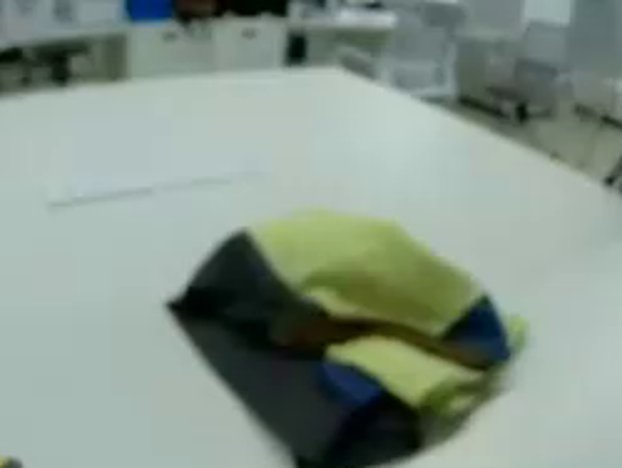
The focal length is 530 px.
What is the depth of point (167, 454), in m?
0.278
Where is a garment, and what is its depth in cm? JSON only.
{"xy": [352, 342], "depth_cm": 35.2}
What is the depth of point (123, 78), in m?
2.390
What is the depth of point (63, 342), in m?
0.349
